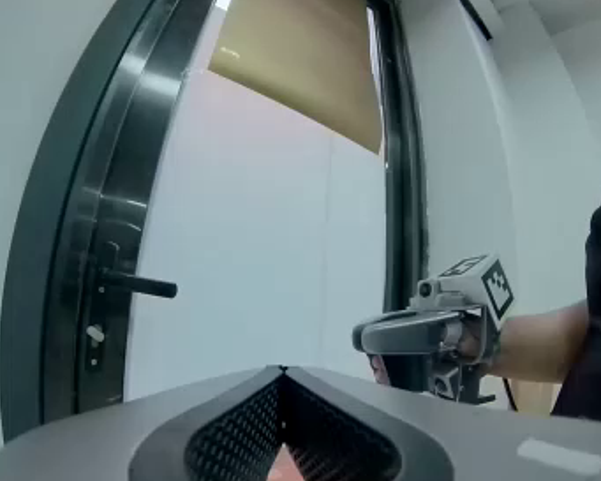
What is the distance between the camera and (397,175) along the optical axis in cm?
100.1

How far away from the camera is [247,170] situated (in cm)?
62.8

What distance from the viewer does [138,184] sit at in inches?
16.97

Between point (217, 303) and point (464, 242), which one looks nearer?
point (217, 303)

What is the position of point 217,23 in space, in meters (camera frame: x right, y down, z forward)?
(-0.219, -0.609, 0.603)

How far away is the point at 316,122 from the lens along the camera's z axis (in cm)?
78.8

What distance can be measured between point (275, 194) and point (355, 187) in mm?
308

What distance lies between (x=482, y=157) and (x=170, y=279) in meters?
1.085

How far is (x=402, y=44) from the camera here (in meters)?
1.203

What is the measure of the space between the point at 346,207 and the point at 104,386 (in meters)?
0.751

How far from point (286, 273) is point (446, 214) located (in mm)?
668

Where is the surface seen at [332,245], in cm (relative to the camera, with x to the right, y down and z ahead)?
(9.1, 1.5, 76.1)

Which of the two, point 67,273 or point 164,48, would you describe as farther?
point 164,48

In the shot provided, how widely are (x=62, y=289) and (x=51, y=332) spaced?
67 millimetres

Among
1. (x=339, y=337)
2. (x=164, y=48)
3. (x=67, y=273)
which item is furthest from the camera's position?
(x=339, y=337)

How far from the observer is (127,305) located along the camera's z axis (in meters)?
0.396

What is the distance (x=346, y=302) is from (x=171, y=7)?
2.928 feet

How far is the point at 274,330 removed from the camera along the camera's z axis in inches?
24.07

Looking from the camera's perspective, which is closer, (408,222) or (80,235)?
(80,235)

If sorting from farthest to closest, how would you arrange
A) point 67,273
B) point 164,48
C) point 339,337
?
1. point 339,337
2. point 164,48
3. point 67,273

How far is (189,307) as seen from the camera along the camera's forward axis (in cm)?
50.2

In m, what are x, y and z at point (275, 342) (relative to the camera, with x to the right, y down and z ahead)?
(-0.057, 0.245, 0.609)

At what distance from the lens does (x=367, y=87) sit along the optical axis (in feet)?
3.236
